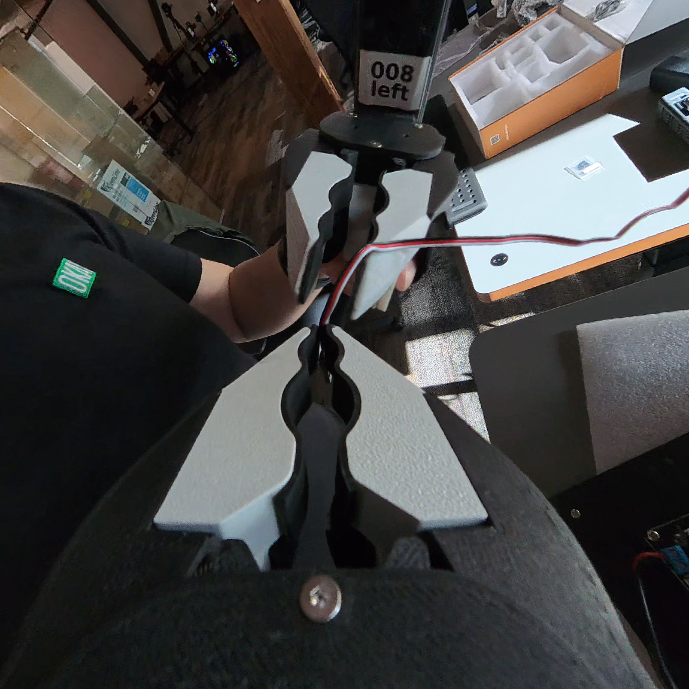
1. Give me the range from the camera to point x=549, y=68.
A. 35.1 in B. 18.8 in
A
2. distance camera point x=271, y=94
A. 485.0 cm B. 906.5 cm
A
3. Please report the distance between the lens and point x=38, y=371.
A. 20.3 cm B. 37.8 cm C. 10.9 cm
A
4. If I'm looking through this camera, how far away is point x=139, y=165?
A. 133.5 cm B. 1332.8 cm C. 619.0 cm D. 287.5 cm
D
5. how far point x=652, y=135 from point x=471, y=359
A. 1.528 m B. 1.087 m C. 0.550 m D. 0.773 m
D
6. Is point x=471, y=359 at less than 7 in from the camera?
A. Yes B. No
B
